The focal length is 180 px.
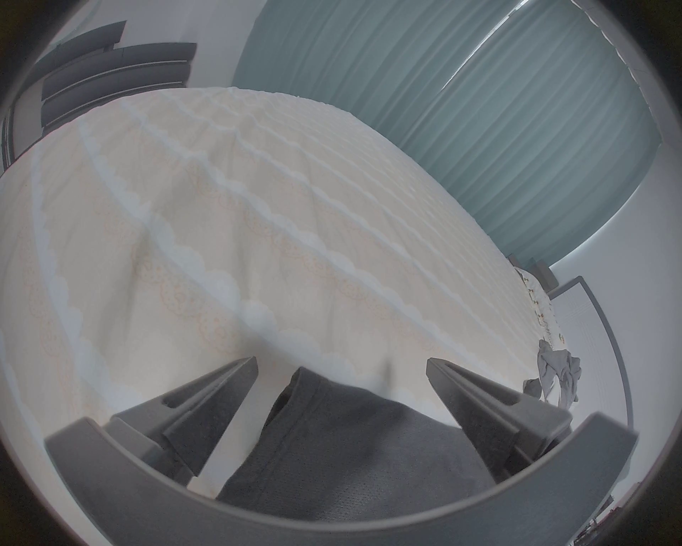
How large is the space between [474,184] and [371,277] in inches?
56.14

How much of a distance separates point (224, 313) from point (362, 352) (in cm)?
8.8

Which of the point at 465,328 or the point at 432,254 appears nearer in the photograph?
the point at 465,328

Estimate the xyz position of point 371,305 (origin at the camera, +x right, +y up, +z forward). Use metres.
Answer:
(0.025, -0.025, 0.145)

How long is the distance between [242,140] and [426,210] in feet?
1.244

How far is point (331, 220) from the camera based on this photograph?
179mm

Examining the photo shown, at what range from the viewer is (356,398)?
0.094 metres

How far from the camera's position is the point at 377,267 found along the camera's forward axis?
0.175 m

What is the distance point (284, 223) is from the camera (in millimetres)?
145

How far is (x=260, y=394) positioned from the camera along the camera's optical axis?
7.6 cm

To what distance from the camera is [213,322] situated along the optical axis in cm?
8.2

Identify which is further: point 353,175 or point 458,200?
point 458,200

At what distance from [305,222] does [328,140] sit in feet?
0.906

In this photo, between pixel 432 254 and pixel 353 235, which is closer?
pixel 353 235

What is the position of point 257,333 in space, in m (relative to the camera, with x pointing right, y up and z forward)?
(-0.044, -0.032, 0.091)

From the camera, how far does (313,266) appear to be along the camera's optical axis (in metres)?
0.136

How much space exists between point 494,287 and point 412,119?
118.2 cm

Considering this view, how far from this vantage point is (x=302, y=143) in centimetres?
25.6

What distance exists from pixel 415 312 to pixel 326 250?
102 mm

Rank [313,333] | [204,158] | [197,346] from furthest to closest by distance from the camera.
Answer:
[204,158] > [313,333] > [197,346]

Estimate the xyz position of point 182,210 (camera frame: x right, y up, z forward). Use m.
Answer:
(-0.111, 0.045, 0.102)

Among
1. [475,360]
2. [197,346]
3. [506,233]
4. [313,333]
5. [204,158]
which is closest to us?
[197,346]

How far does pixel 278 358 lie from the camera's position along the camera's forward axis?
90mm
